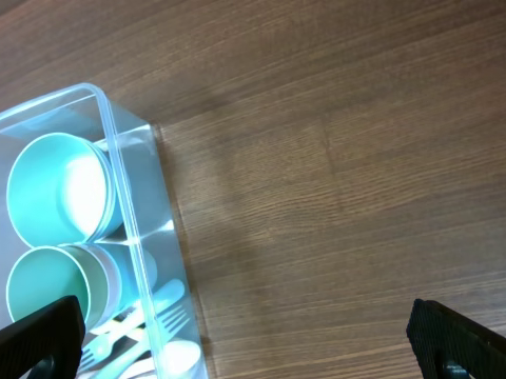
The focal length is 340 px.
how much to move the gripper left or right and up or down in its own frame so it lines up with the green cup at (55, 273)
Left: 170 millimetres / down: 113 millimetres.

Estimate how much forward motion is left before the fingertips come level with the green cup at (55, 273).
Roughly 158 millimetres.

